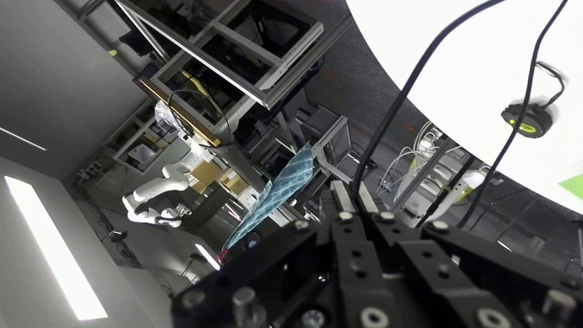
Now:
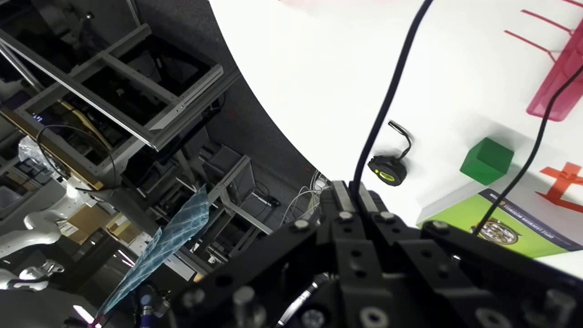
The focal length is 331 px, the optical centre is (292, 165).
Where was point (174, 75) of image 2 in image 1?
[275, 38]
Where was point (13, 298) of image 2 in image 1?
[153, 233]
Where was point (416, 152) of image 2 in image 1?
[567, 97]
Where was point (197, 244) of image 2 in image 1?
[296, 200]
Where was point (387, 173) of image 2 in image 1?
[527, 124]
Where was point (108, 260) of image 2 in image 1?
[218, 211]
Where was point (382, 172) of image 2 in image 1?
[519, 122]
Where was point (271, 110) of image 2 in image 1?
[387, 60]
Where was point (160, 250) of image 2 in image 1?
[270, 199]
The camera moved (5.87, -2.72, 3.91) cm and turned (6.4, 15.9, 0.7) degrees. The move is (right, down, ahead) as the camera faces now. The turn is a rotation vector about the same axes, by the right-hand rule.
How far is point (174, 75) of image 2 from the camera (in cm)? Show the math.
Match in image 1: (275, 38)
Lens distortion: small
Without the rotation = (275, 38) rotated by (-6.4, -15.9, -0.7) degrees = (180, 74)
Parallax in x = 180 − 174 = 6 px, too small to triangulate
Depth by eye ≈ 377.5 cm
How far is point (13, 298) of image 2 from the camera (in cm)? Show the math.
Match in image 1: (153, 233)
Lens distortion: small
Without the rotation = (153, 233) rotated by (-6.4, -15.9, -0.7) degrees = (21, 292)
Parallax in x = 21 − 13 = 8 px, too small to triangulate
Depth by eye ≈ 467.7 cm
